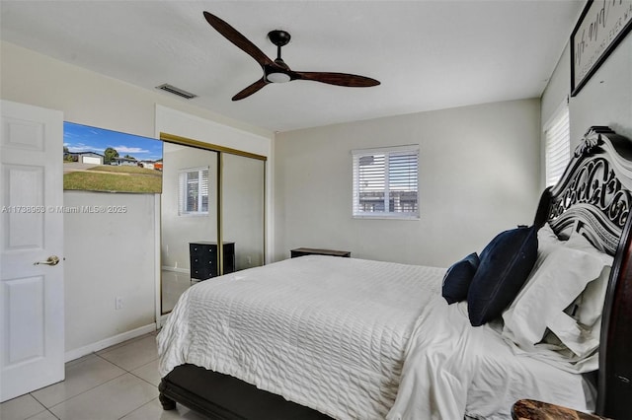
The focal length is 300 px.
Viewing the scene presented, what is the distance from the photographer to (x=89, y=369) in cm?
250

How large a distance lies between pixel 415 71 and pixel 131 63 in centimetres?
252

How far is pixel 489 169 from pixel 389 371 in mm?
3143

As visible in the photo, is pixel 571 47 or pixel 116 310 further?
pixel 116 310

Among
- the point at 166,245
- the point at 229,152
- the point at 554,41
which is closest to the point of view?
the point at 554,41

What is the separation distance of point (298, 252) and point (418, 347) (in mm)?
3350

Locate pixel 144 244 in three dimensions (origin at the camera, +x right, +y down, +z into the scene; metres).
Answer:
(-1.83, 0.36, 3.22)

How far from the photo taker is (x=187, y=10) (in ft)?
6.31

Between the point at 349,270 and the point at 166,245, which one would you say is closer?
the point at 349,270

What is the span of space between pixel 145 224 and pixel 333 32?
264 centimetres

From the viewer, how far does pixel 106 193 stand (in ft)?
9.48

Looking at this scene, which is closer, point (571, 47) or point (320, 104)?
point (571, 47)

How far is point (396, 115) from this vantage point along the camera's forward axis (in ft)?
13.4

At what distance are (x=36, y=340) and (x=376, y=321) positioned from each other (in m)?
2.56

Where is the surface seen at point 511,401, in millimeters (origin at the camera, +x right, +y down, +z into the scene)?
(648, 638, 998)

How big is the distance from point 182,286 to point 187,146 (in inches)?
69.2

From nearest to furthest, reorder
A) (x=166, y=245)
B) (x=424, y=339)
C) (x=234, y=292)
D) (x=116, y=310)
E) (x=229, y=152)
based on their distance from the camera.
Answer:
(x=424, y=339)
(x=234, y=292)
(x=116, y=310)
(x=166, y=245)
(x=229, y=152)

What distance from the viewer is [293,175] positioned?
4.94 metres

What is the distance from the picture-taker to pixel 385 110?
3.90 metres

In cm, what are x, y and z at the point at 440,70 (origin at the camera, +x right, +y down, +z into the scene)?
(114, -128, 274)

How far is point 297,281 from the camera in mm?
2090

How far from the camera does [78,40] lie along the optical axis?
2.27 metres

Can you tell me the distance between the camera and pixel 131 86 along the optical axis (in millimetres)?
3057
